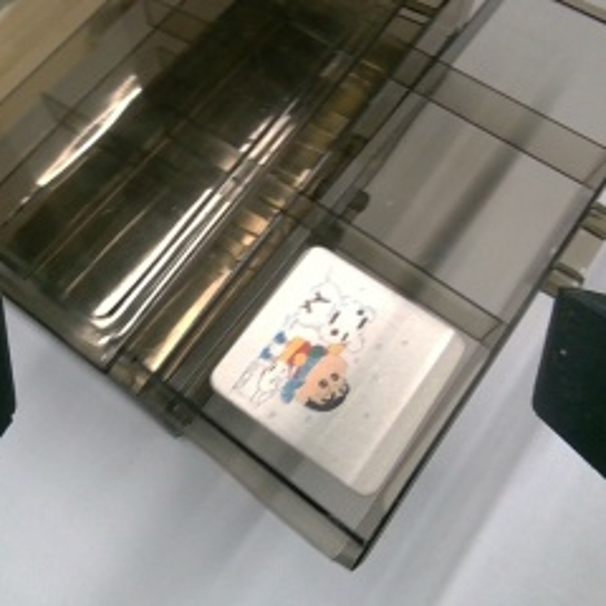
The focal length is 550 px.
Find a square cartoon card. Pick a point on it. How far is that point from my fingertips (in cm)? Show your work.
Where the fingertips would meet: pixel (287, 334), depth ≈ 11.2 cm
Square cartoon card: pixel (337, 369), depth ≈ 16.0 cm
Forward = object depth - fingertip depth = 16.0 - 11.2 = 4.8 cm
Right of the fingertips ≈ 1.9 cm
Down from the fingertips ≈ 1.3 cm
Distance = sqrt(forward^2 + right^2 + down^2) = sqrt(4.8^2 + 1.9^2 + 1.3^2) = 5.3 cm
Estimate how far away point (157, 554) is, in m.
0.21
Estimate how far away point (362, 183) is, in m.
0.26
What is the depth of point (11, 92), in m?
0.23
